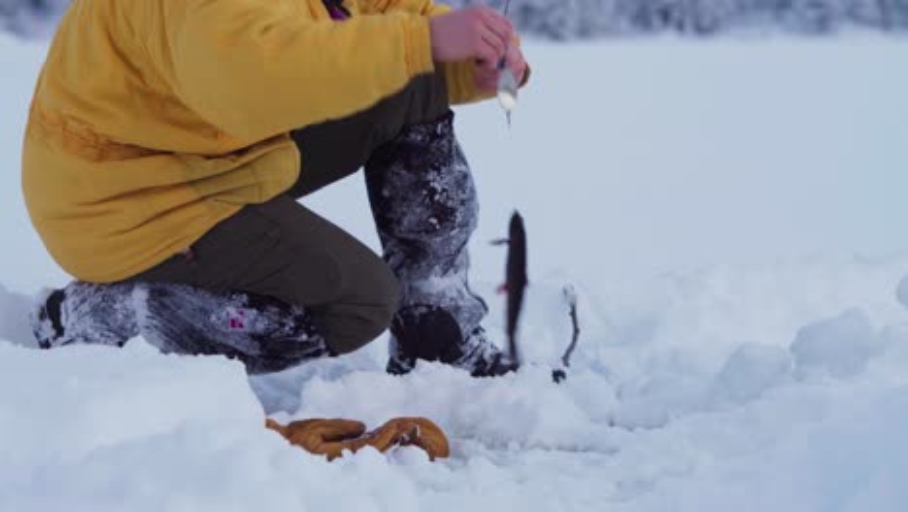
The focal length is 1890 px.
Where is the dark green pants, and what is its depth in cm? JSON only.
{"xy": [305, 237], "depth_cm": 333.2}
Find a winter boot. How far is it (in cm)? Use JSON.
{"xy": [431, 249], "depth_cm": 355.8}
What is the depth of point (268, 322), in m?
3.39
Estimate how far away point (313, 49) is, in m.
2.90
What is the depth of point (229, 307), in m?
3.37
